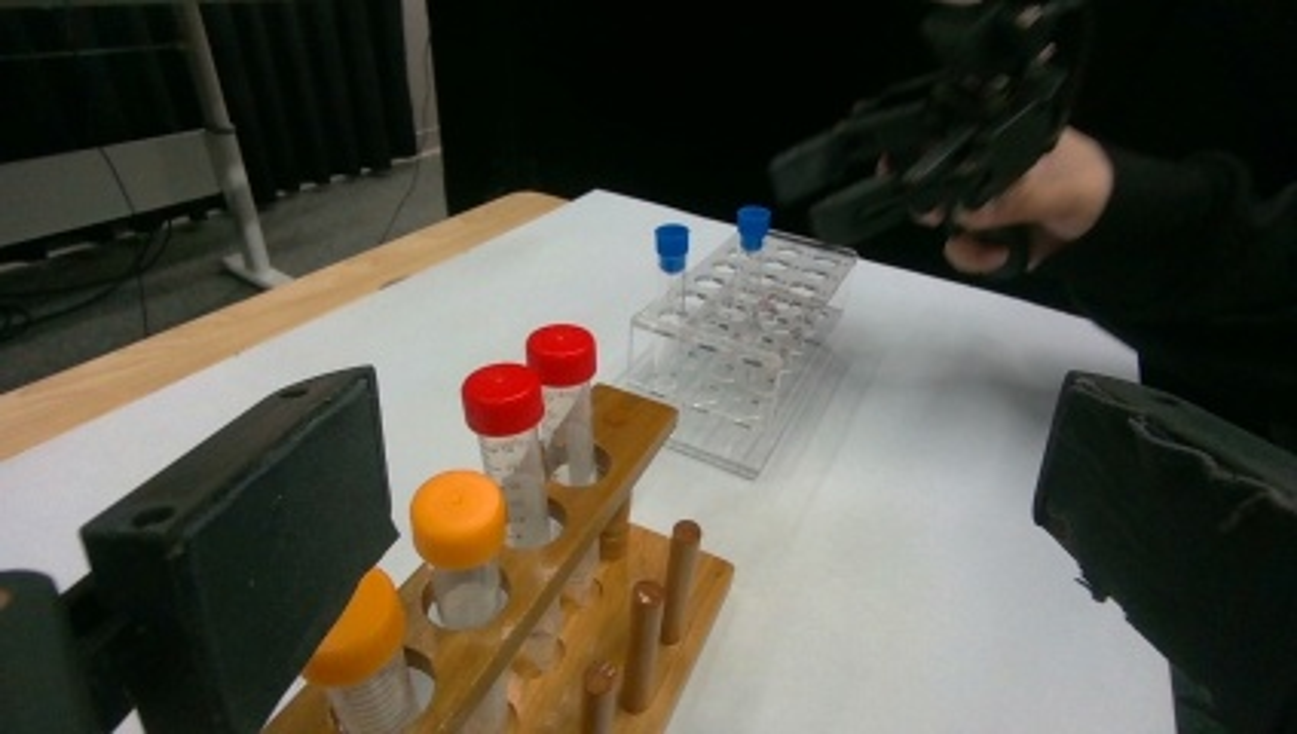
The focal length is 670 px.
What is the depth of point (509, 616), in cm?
17.2
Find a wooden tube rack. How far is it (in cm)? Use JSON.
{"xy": [466, 659], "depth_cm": 16.0}
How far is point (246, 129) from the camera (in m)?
2.06
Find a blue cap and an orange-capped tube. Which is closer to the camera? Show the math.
Blue cap: at (674, 233), depth: about 31.4 cm
Orange-capped tube: at (457, 506), depth: about 14.7 cm
Comparison: 14.7 < 31.4
Closer to the camera: orange-capped tube
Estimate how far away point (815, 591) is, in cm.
28.9
